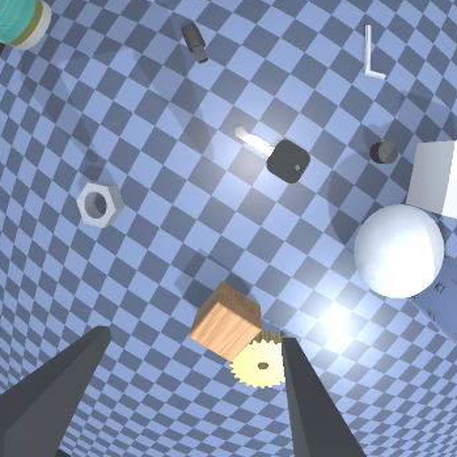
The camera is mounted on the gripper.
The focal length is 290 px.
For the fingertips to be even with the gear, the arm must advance 8.5 cm.
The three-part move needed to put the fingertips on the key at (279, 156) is 4.8 cm right, 7.8 cm up and 10.3 cm forward.
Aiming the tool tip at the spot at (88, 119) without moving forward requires 10.6 cm left and 11.3 cm up.
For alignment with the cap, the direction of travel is right.
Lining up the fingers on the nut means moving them 10.1 cm left and 4.2 cm up.
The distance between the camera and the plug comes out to 18.4 cm.
